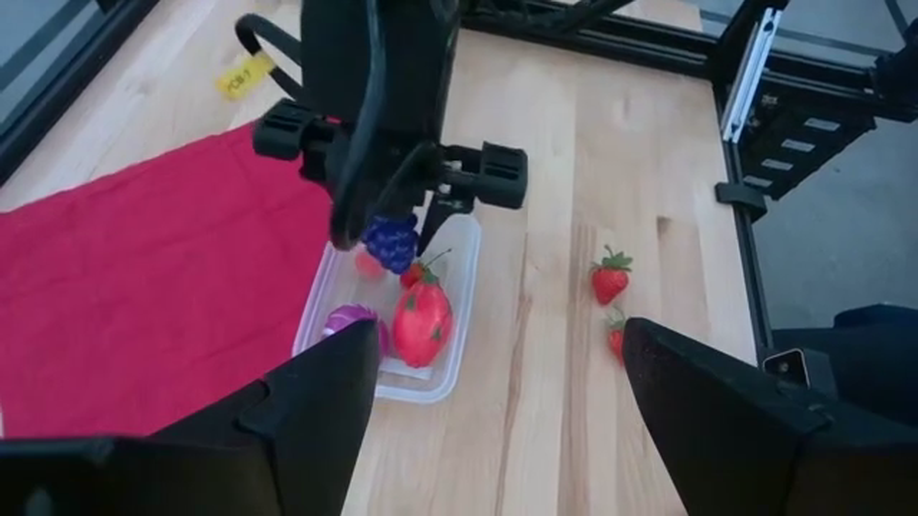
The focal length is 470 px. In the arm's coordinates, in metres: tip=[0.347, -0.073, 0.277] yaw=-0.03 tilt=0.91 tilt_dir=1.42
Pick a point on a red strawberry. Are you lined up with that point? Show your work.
Red strawberry: pixel (610, 271)
Going straight down, the gripper lands at: (421, 481)
Gap right in the image: about 0.164 m
Gap up in the image: about 0.176 m
Image right, in the arm's axes = (cos(yaw), sin(yaw)) = (cos(-0.03), sin(-0.03)) = (1.000, -0.030)
Image up, in the arm's axes = (-sin(yaw), cos(yaw)) = (0.030, 1.000)
Move = gap right * image right + gap up * image up = 0.164 * (1.000, -0.030) + 0.176 * (0.030, 1.000) = (0.169, 0.171) m
New position = tip + move = (0.347, -0.073) + (0.169, 0.171) = (0.516, 0.098) m
Length of the move = sqrt(0.169^2 + 0.171^2) = 0.240 m
Lined up (within 0.02 m)? 0.240 >= 0.02, so no
